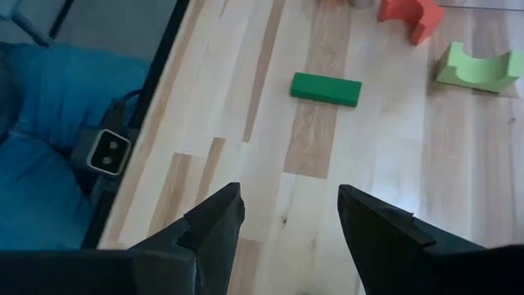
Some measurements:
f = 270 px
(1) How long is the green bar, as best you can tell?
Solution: I make the green bar about 2.9 inches.
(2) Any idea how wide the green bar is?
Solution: Something like 1.1 inches.
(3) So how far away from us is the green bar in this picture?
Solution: It's about 11.3 inches away.
